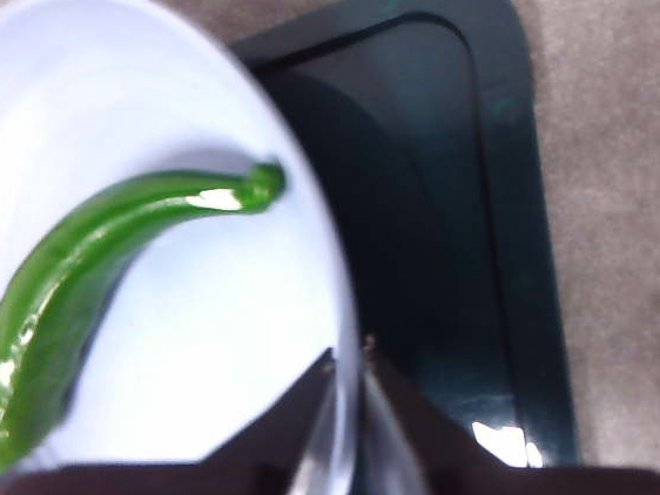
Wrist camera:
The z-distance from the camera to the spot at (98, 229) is 159 millimetres.
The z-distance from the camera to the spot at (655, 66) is 119 millimetres.
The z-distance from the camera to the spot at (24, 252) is 206 millimetres.
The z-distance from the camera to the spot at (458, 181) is 139 millimetres.
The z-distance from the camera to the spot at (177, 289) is 175 millimetres.
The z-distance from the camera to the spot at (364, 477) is 145 millimetres.
